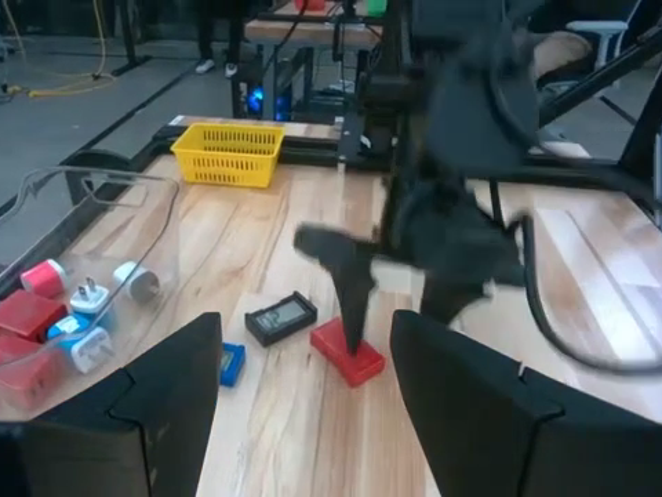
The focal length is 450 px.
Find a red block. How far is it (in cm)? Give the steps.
Pixel: (359, 366)
Edge pixels: (321, 326), (371, 376)
Size in the image = sqrt((371 - 321)**2 + (376 - 326)**2) = 71 px
Physical size ~ 6.3 cm
Depth = focal length * physical size / size in the image = 450 * 6.3 / 71 = 39.9 cm
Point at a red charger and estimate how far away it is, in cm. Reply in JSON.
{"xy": [22, 384], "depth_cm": 33.8}
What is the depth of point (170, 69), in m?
4.56
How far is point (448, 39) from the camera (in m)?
0.29
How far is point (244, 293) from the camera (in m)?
0.47
